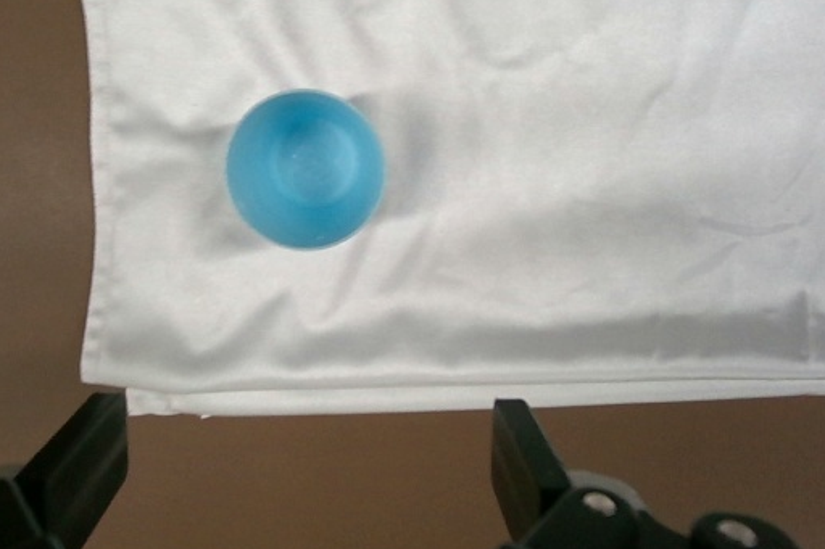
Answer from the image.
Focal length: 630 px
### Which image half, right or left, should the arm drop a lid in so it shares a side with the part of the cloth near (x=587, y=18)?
right

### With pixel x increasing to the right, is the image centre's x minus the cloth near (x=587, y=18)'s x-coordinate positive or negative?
negative

